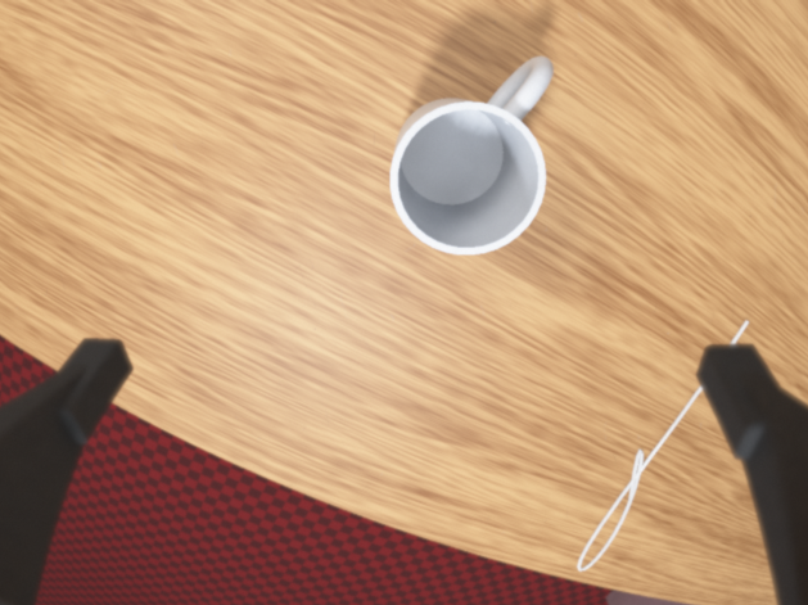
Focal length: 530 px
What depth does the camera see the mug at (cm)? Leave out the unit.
30.6

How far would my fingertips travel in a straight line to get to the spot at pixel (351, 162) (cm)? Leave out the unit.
24.4

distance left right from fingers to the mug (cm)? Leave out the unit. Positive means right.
1.6

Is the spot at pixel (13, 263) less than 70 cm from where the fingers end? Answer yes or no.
Yes.

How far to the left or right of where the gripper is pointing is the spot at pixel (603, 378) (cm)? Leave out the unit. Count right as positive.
11.3

